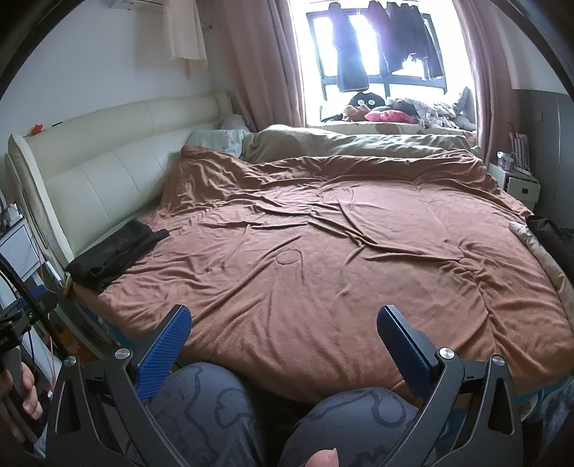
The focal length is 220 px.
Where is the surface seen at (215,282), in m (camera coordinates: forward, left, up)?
(0.405, 0.133, -0.076)

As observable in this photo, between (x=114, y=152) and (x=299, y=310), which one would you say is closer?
(x=299, y=310)

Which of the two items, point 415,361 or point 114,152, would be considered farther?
point 114,152

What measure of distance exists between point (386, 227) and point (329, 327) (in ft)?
0.918

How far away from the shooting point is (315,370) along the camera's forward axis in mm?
222

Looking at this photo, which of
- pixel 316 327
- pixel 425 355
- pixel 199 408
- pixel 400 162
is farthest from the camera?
pixel 400 162

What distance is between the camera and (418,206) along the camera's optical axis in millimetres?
495

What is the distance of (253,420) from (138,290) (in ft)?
1.261

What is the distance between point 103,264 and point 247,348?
1.633ft

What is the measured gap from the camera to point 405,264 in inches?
13.18

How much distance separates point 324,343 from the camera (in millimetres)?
252

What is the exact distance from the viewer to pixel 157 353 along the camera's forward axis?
7.8cm

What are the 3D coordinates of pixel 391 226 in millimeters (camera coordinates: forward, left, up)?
(443, -234, 36)

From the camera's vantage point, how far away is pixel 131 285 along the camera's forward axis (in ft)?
1.403

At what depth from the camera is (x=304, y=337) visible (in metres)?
0.265

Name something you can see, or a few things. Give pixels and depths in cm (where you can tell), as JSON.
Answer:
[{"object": "brown blanket", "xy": [323, 252]}, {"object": "cream headboard", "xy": [108, 169], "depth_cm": 74.0}]

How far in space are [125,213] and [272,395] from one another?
106.5 cm

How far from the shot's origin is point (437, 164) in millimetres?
603
